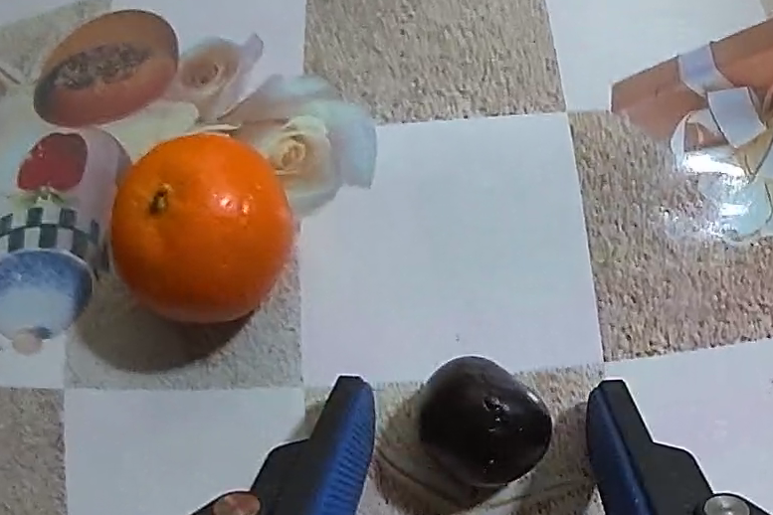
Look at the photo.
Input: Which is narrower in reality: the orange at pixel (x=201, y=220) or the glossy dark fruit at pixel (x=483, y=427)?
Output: the glossy dark fruit
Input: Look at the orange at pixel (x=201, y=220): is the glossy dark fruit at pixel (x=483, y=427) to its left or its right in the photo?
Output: right
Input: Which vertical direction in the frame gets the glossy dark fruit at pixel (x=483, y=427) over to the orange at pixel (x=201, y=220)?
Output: up
